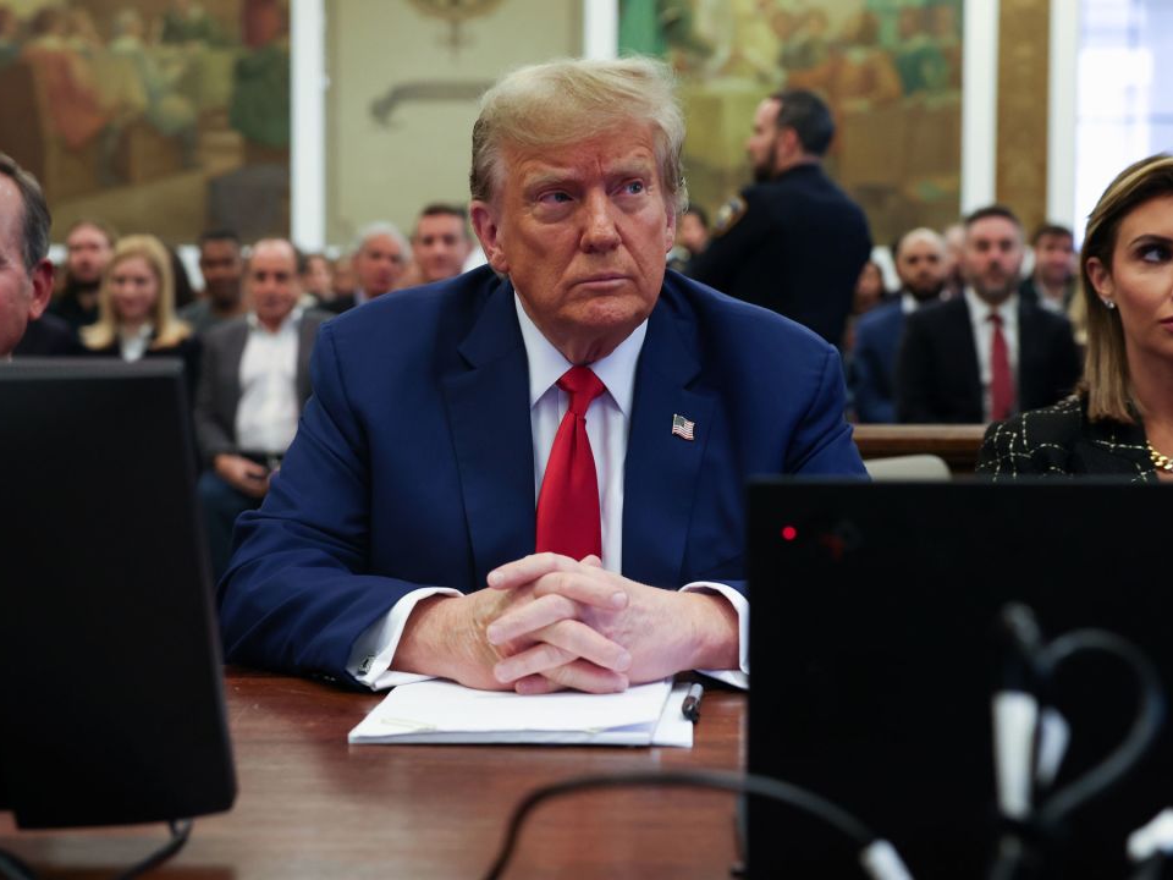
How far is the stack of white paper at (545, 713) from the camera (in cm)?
160.1
